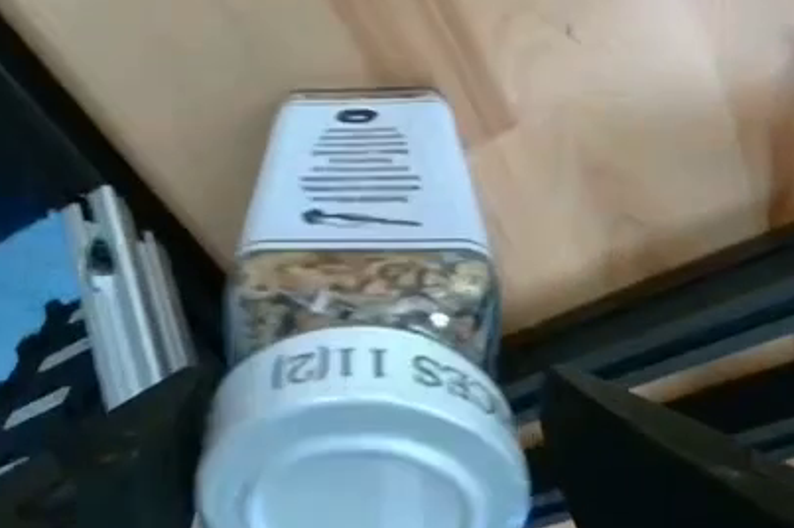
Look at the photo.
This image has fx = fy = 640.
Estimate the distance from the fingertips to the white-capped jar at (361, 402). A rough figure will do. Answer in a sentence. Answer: That's about 3 cm.
